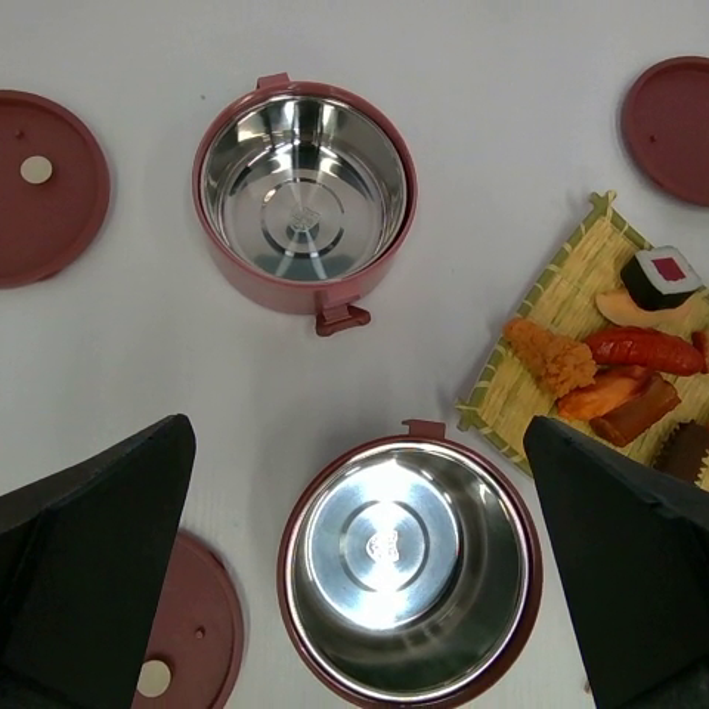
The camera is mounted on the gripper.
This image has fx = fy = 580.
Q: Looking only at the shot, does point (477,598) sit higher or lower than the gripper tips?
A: lower
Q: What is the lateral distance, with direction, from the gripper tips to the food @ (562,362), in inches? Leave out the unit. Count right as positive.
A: 5.2
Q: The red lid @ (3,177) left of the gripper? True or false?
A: true
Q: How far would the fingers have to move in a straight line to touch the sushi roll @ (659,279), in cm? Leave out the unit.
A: 34.6
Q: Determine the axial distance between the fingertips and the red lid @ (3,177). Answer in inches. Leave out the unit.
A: 10.8
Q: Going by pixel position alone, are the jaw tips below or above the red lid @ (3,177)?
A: below
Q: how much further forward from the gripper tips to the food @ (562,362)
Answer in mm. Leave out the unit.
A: 174
